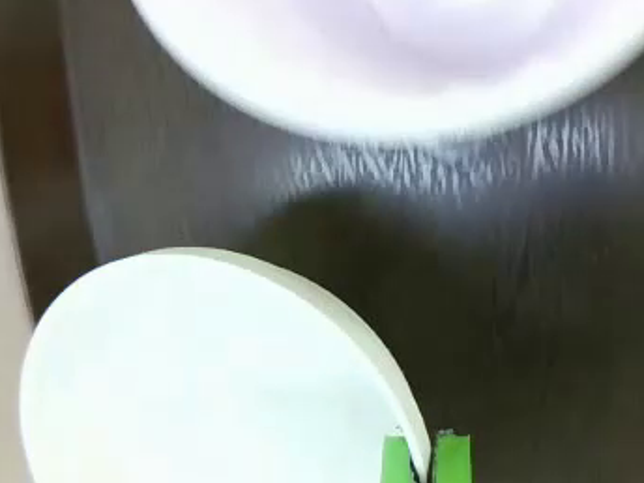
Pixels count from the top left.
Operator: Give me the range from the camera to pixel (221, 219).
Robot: 228mm
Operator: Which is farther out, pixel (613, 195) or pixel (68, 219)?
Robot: Pixel (68, 219)
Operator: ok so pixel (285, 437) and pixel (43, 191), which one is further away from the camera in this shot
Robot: Pixel (43, 191)
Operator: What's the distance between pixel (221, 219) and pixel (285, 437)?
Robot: 91mm
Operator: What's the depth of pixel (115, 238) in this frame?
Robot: 243mm
